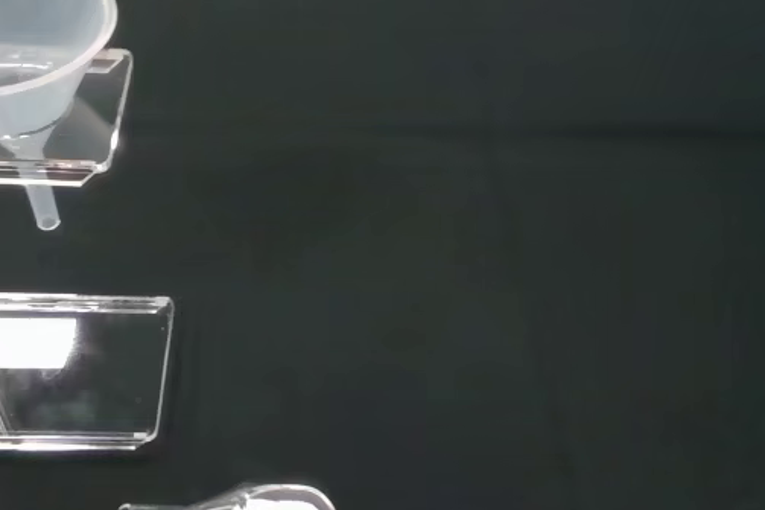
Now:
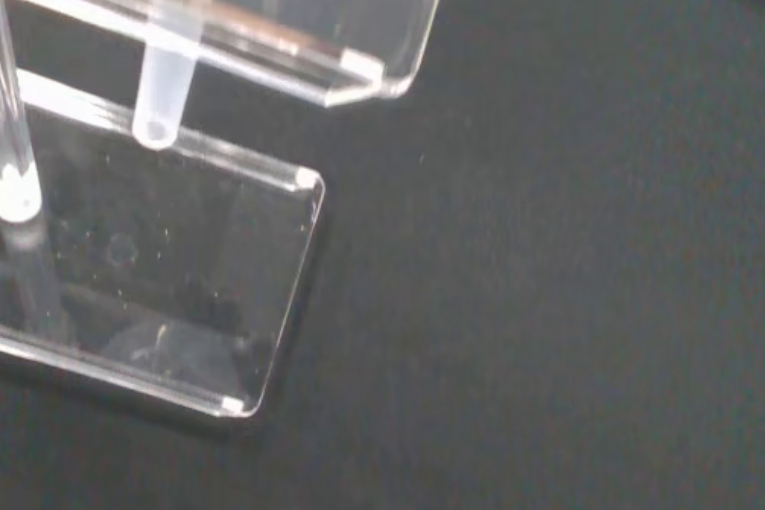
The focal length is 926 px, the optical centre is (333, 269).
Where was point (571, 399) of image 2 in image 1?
[361, 379]
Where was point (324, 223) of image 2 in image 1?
[181, 326]
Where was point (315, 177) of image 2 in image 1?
[166, 299]
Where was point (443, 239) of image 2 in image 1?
[257, 313]
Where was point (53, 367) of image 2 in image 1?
[20, 449]
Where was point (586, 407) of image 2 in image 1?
[372, 381]
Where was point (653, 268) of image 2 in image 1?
[398, 292]
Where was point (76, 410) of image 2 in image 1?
[39, 469]
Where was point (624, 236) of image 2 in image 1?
[375, 280]
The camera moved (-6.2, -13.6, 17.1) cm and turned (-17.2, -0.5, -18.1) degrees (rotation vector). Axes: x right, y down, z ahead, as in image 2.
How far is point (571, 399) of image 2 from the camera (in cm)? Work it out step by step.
In image 1: (361, 379)
Lens distortion: small
Corrected for the turn = (361, 379) rotated by (17.2, 0.5, 18.1) degrees = (378, 108)
Disparity in y = 108 - 399 = -291 px
Pixels from centre = 108 - 269 = -161 px
Depth = (focal length * move down - pixels from centre * move ahead) / disparity = (926 * (-13.6) - (-161) * 17.1) / (-291) = (-12593.6 - (-2753.1)) / (-291) = -9840.5 / (-291) = 33.8 cm
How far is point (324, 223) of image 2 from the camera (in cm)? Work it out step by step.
In image 1: (181, 326)
Lens distortion: small
Corrected for the turn = (181, 326) rotated by (17.2, 0.5, 18.1) degrees = (218, -3)
Disparity in y = -3 - 223 = -226 px
Pixels from centre = -3 - 269 = -272 px
Depth = (focal length * move down - pixels from centre * move ahead) / disparity = (926 * (-13.6) - (-272) * 17.1) / (-226) = (-12593.6 - (-4651.2)) / (-226) = -7942.4 / (-226) = 35.1 cm
